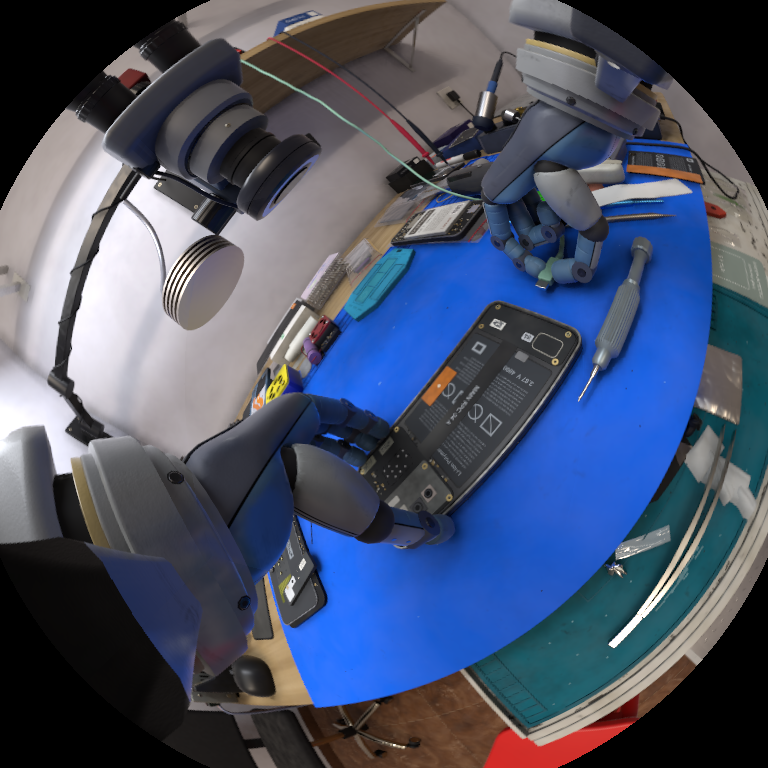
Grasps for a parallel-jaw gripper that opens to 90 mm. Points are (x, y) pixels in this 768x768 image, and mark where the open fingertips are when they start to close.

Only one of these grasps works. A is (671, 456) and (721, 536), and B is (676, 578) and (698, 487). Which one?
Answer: A

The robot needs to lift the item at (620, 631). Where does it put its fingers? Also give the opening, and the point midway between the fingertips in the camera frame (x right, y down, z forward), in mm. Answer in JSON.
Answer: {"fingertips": [[672, 519], [697, 564]], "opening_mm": 46, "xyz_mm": [199, 105, 52]}

